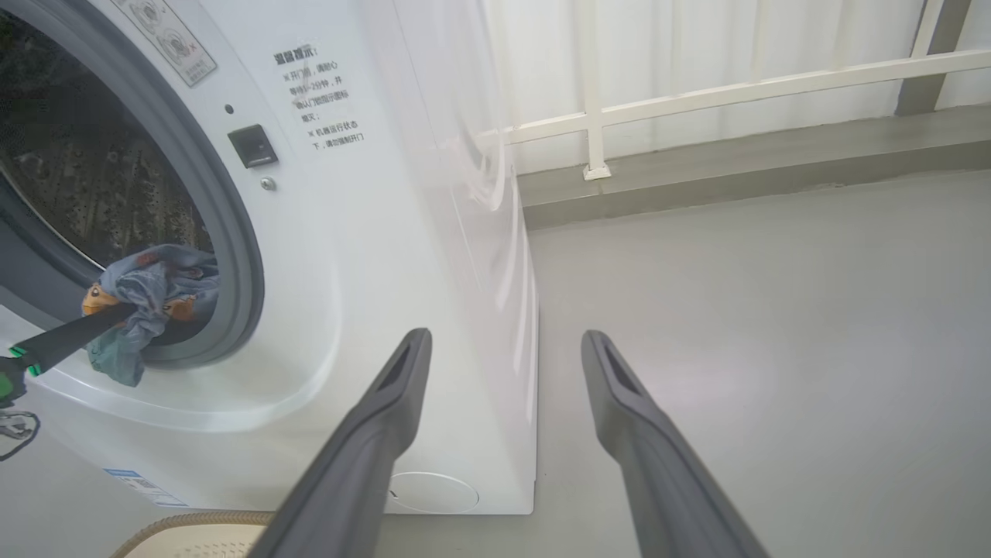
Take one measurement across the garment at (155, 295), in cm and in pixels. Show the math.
Real size ≈ 13.1 cm
Opposite edges: (89, 356), (203, 252)
Size in the image = √((203 - 89)² + (356 - 252)²) = 154 px
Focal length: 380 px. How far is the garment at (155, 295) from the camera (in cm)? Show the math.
Depth = focal length × real size / size in the image = 380 × 13.1 / 154 = 32.3 cm
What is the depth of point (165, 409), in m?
0.408
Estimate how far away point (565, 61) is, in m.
0.967
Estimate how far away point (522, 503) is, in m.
0.432
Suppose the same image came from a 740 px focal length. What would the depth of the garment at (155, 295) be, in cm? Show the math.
Depth = focal length × real size / size in the image = 740 × 13.1 / 154 = 62.9 cm
